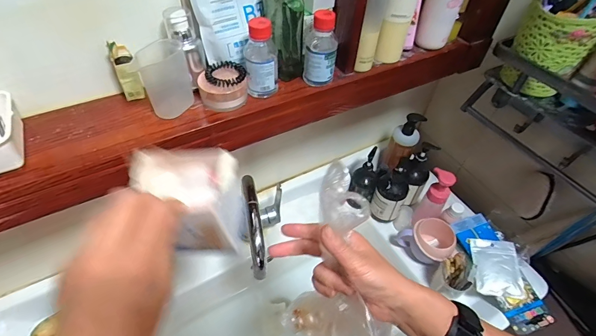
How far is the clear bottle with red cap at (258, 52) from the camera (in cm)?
45.0
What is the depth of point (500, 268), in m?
0.70
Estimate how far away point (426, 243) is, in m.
0.73
